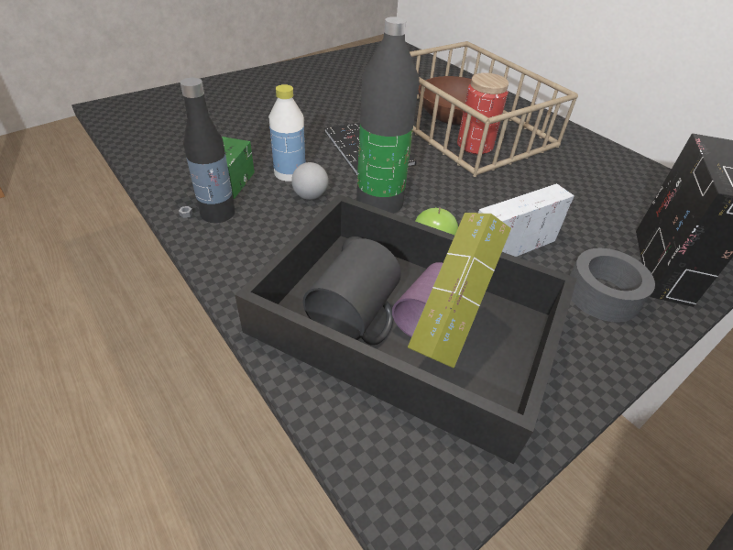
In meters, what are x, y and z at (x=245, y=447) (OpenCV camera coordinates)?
(-0.327, 0.465, 1.279)

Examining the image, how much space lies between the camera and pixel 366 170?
0.805m

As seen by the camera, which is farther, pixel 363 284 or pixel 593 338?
pixel 593 338

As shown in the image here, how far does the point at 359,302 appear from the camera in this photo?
1.885 feet

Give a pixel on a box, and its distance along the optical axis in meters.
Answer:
[460,287], 0.551 meters

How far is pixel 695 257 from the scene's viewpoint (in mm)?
675

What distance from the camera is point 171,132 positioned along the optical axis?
103.3 cm

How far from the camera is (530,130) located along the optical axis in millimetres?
1119

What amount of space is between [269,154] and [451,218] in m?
0.439

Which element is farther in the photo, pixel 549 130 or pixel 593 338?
pixel 549 130

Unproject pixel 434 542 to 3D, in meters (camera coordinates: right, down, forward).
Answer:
(0.068, 0.267, 0.475)

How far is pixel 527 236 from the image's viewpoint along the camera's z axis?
77.2 cm

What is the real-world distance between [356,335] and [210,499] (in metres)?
0.833

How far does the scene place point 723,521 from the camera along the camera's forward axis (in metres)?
1.207

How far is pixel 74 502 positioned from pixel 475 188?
119.7 cm

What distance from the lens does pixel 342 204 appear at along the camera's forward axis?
0.760 meters

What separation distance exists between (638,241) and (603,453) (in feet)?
2.485

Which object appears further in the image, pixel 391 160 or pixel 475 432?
pixel 391 160
